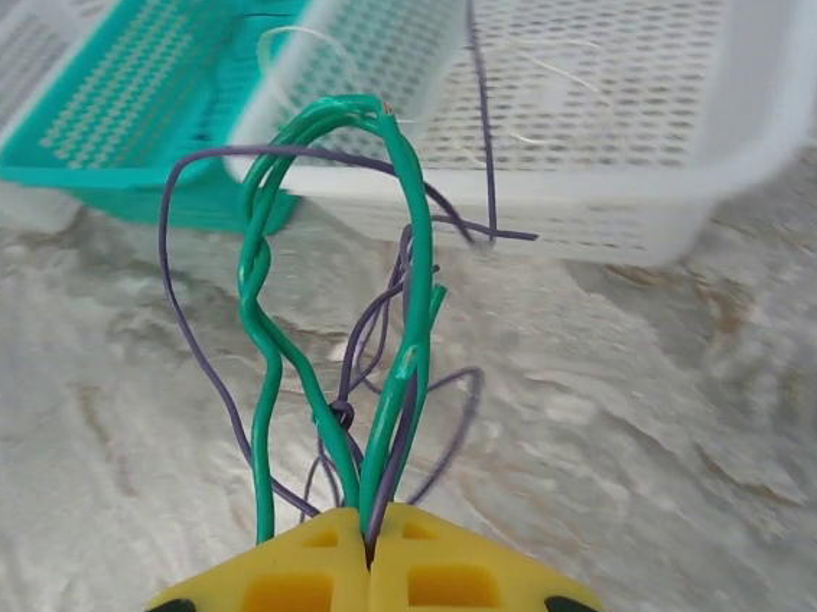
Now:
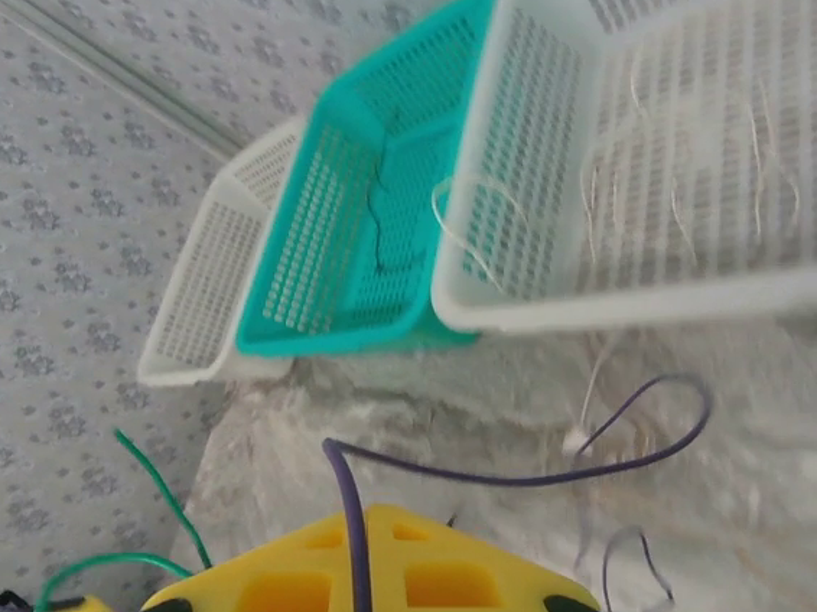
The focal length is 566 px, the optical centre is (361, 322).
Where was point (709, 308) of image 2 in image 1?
[508, 198]
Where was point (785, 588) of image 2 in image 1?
[495, 517]
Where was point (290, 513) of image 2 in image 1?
[16, 383]
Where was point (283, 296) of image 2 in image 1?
[74, 131]
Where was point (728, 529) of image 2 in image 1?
[462, 456]
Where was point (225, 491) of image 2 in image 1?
out of view
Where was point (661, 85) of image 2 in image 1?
[534, 25]
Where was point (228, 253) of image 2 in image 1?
[34, 82]
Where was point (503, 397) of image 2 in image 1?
[286, 295]
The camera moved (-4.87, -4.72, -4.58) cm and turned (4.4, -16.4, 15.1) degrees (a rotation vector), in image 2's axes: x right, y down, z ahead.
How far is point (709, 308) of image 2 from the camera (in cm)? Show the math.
Same point in image 1: (508, 198)
Lens distortion: small
Without the rotation = (508, 198) rotated by (-4.4, 16.4, -15.1) degrees = (656, 171)
Shift in y = 171 - 308 = -137 px
Pixels from centre = 171 - 322 = -151 px
Depth = (focal length * move down - pixels from centre * move ahead) / shift = (566 * (-4.72) - (-151) * (-4.58)) / (-137) = (-2671.52 - 691.58) / (-137) = -3363.1 / (-137) = 24.5 cm
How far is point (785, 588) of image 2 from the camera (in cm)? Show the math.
Same point in image 1: (495, 517)
Lens distortion: small
Without the rotation = (495, 517) rotated by (-4.4, 16.4, -15.1) degrees = (754, 525)
Shift in y = 525 - 588 = -63 px
Pixels from centre = 525 - 322 = 203 px
Depth = (focal length * move down - pixels from centre * move ahead) / shift = (566 * (-4.72) - 203 * (-4.58)) / (-63) = (-2671.52 - (-929.74)) / (-63) = -1741.78 / (-63) = 27.6 cm
